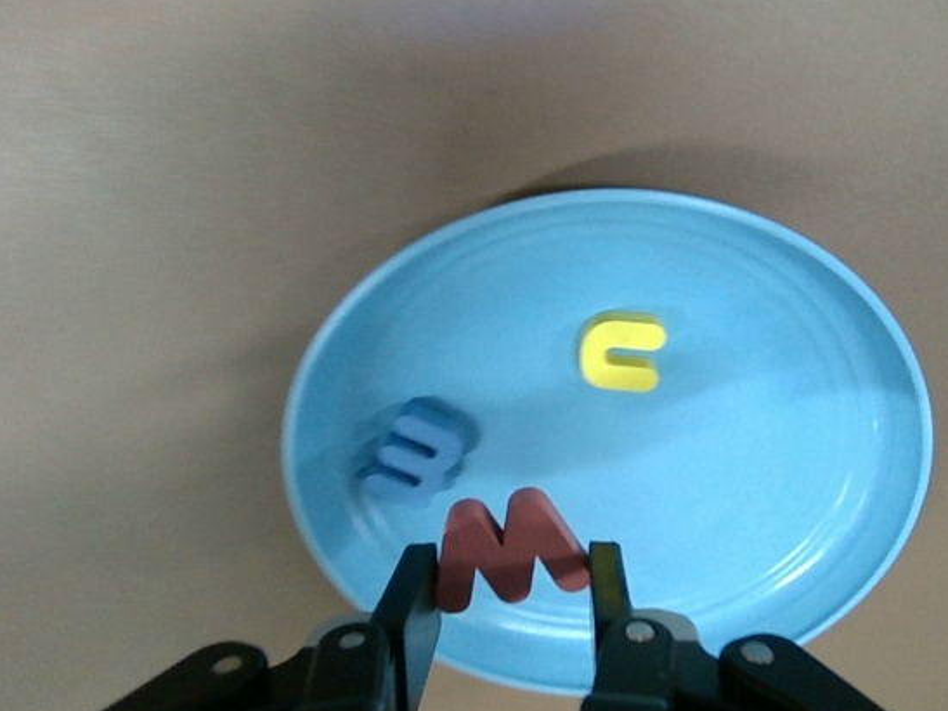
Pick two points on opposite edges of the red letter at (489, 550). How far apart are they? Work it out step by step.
Physical size ≈ 3.0 cm
Opposite edges: (440, 560), (574, 535)
Size in pixels = √((574 - 440)² + (560 - 535)²) = 136 px
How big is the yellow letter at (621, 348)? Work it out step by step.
Physical size ≈ 2.5 cm
Opposite edges: (618, 391), (625, 313)
Size in pixels = √((625 - 618)² + (391 - 313)²) = 78 px
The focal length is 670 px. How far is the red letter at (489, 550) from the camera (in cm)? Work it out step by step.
Depth = focal length × physical size / size in pixels = 670 × 3.0 / 136 = 14.8 cm
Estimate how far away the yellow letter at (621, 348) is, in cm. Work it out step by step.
Depth = focal length × physical size / size in pixels = 670 × 2.5 / 78 = 21.5 cm
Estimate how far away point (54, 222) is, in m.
0.197
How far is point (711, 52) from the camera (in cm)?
17.1
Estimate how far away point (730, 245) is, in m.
0.187
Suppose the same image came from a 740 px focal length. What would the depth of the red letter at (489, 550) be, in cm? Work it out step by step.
Depth = focal length × physical size / size in pixels = 740 × 3.0 / 136 = 16.3 cm
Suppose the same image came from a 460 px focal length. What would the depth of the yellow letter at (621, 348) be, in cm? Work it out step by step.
Depth = focal length × physical size / size in pixels = 460 × 2.5 / 78 = 14.7 cm
